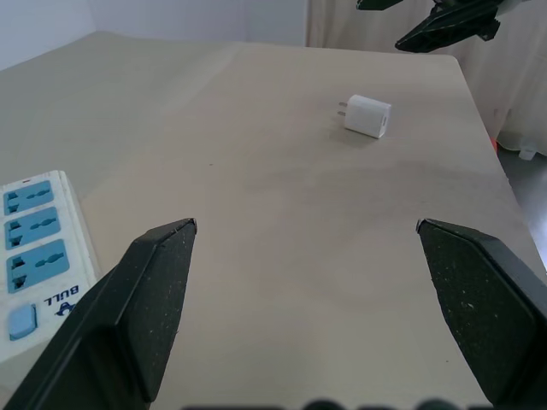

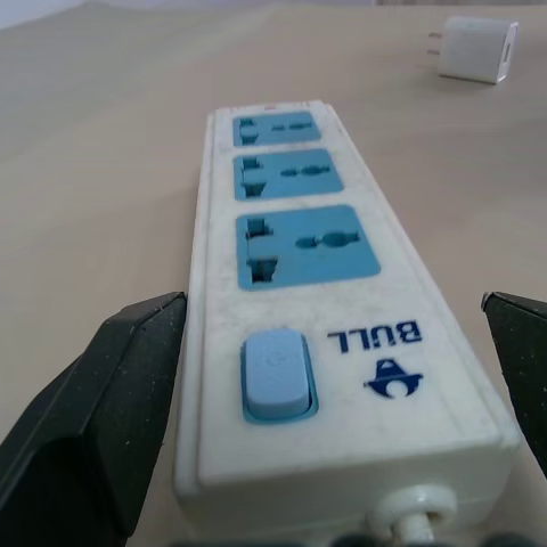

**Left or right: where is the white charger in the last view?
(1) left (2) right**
2

